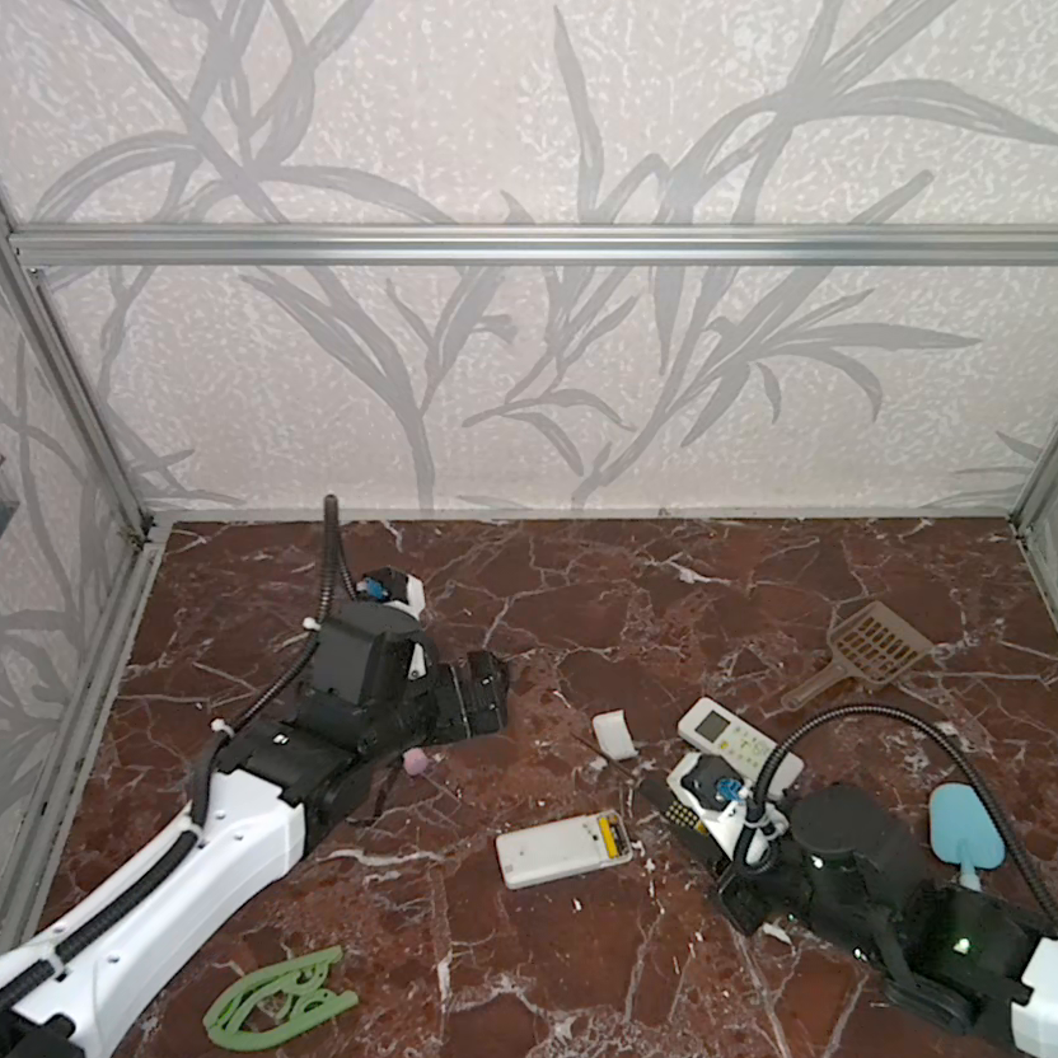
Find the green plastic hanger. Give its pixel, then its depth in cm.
(279, 1002), 85.3 cm
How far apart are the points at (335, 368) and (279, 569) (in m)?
0.268
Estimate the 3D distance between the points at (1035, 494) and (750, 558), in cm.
39.5
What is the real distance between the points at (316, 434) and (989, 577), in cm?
87.7
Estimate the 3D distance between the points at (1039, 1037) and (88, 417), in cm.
111.5
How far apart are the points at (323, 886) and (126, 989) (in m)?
0.479
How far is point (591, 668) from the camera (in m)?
1.098
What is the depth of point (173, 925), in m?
0.487
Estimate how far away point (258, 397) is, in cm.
114.7
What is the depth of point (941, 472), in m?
1.248
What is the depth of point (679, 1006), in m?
0.852
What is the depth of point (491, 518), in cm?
125.8
